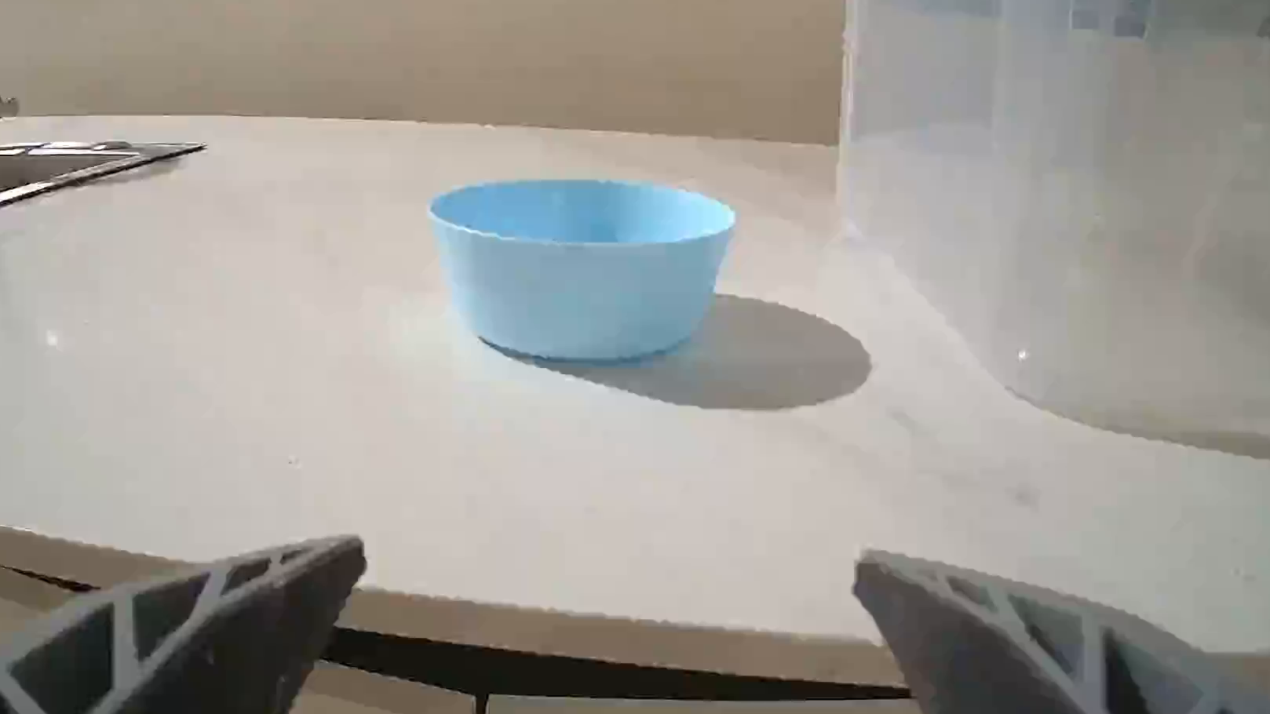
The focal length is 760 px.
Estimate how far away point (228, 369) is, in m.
0.26
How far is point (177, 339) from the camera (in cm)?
27.7
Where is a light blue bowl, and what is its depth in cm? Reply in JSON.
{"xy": [563, 270], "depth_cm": 24.6}
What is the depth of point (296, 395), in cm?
24.1
